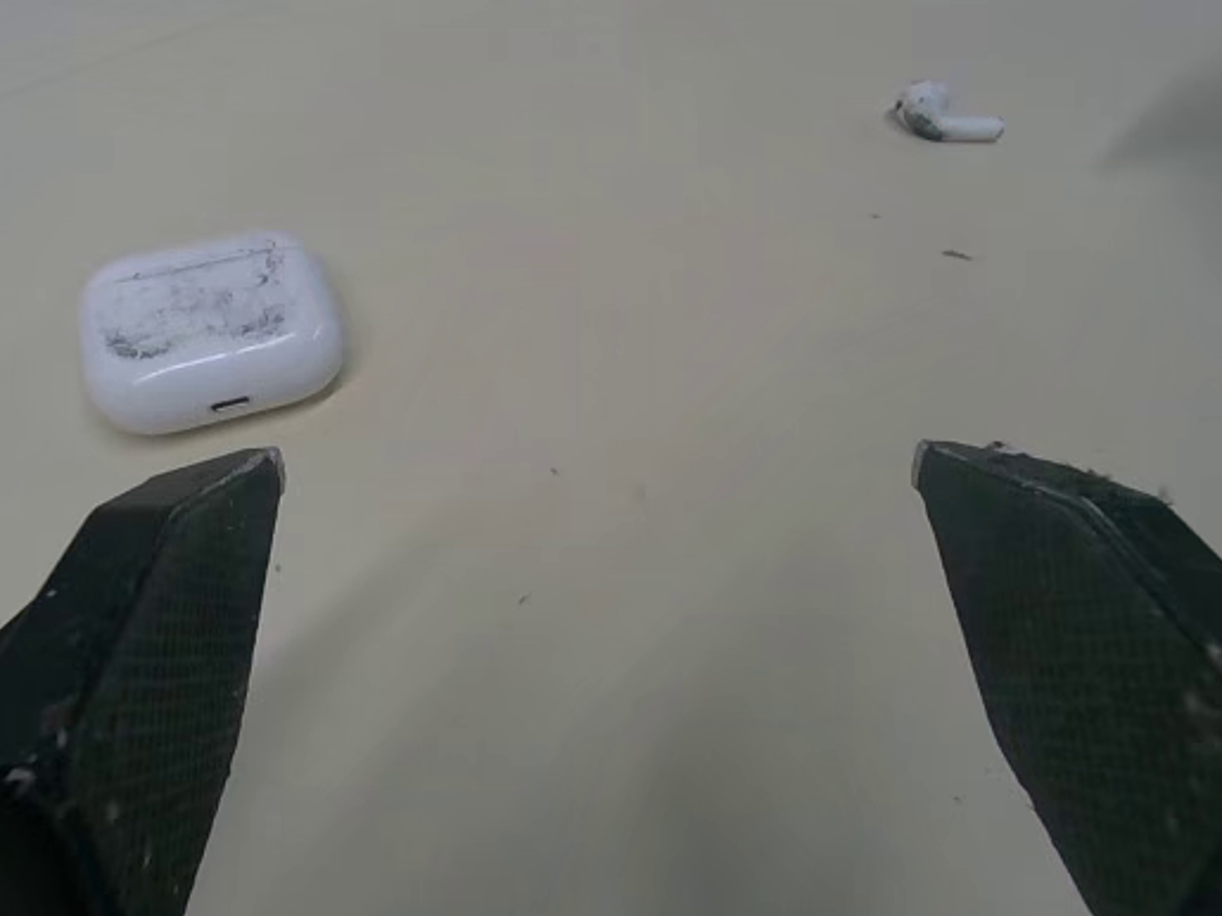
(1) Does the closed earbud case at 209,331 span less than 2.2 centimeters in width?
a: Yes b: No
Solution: b
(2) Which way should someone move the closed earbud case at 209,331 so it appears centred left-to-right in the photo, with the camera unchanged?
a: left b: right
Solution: b
